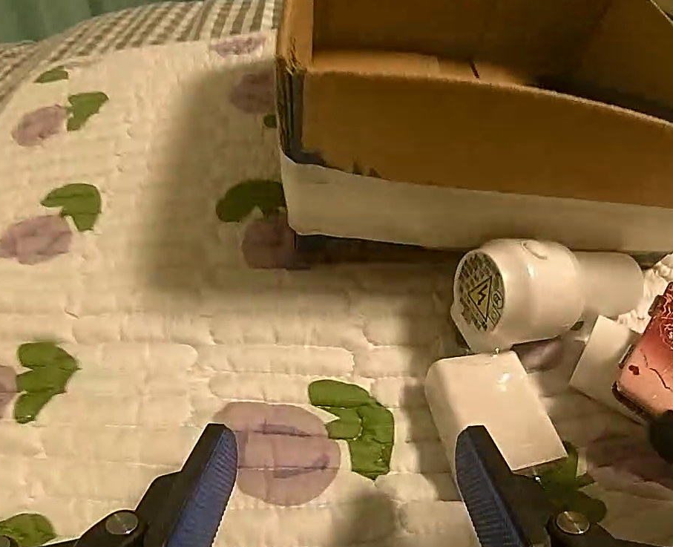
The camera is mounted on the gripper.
1. i need the depth for the flowered quilt at x=64, y=329
The flowered quilt at x=64, y=329 appears at a camera distance of 175 mm.
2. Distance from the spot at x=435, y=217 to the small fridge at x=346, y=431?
I can't see the small fridge here.
3. How much depth separates the cardboard box at x=508, y=145 from the spot at x=556, y=66?
How much farther the spot at x=556, y=66 is than the cardboard box at x=508, y=145 from the camera: 159 mm.
4. closer one? the spot at x=328, y=321 / the spot at x=501, y=136
Of the spot at x=328, y=321 and the spot at x=501, y=136, nearest the camera position is the spot at x=501, y=136.
